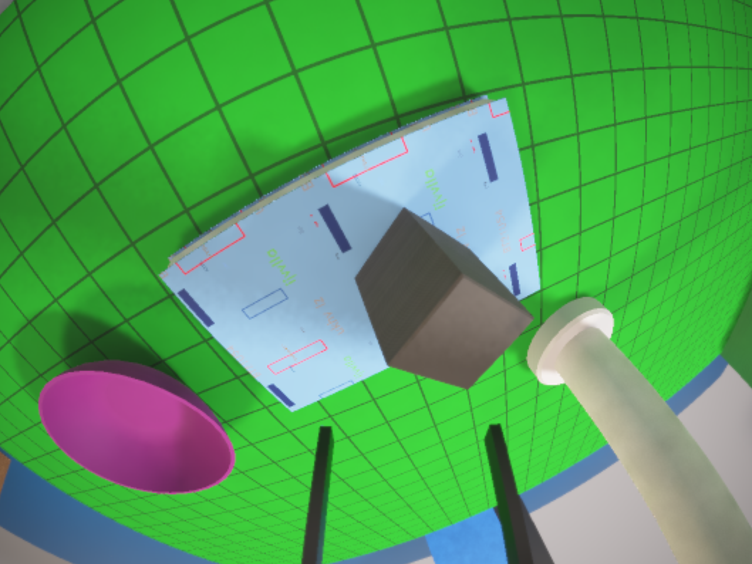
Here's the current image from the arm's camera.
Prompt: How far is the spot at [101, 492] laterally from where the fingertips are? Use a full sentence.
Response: To line the gripper up with the spot at [101, 492], it needs to move 13.1 in left.

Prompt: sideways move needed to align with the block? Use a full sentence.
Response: Relative to the jaws, the side-to-side position of the block is 0.3 in right.

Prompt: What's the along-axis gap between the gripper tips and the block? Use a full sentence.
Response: For the fingertips to be even with the block, the arm must advance 1.0 in.

